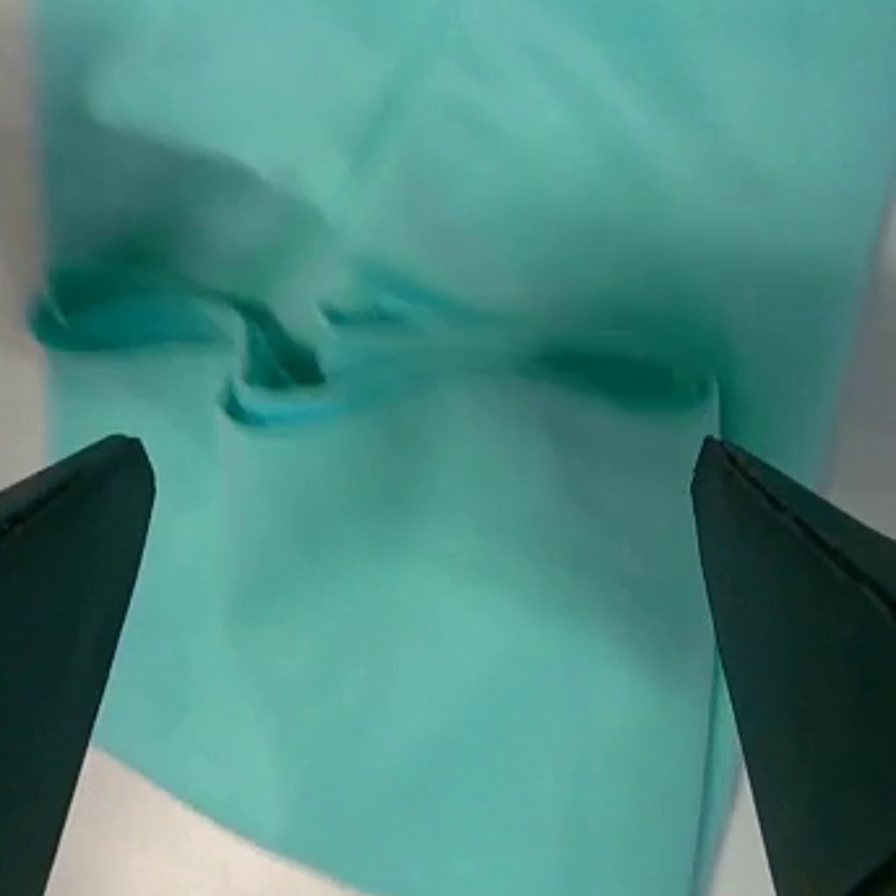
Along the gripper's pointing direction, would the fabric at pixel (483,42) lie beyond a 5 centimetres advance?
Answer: yes
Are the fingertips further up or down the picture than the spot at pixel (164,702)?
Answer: up
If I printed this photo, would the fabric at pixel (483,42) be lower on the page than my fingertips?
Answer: no
